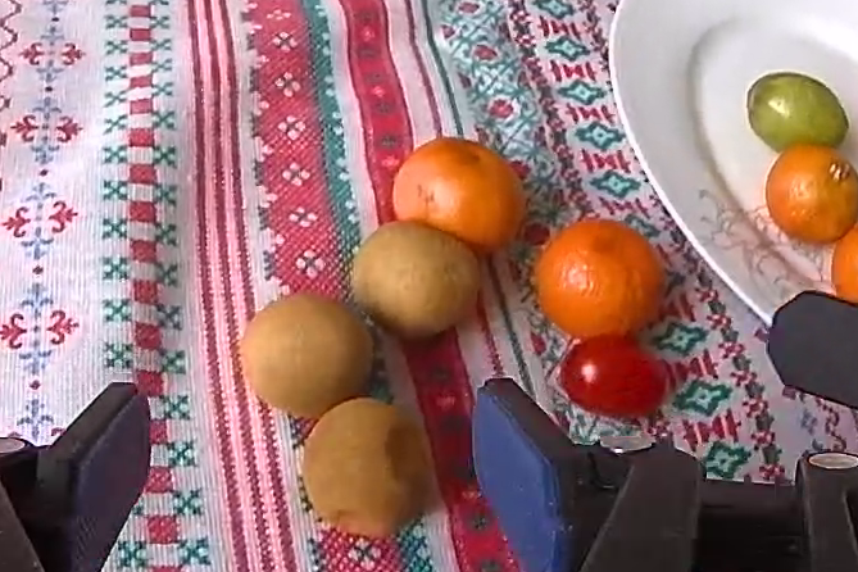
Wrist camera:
Trimming the image upward from its lower edge, which of the green fruit at 786,105 or the red cherry tomato at 608,377 is the last to be trimmed off?
the green fruit
To make the red cherry tomato at 608,377's bounding box enclose the green fruit at 786,105 as well, do you extend it on the left or right side?
right
If the camera photo were rotated 360 degrees, which side of the red cherry tomato at 608,377 would the green fruit at 786,105 appear on: right or left?
right
Which border of the image, left or right, is farther from the white plate at 700,25?
left
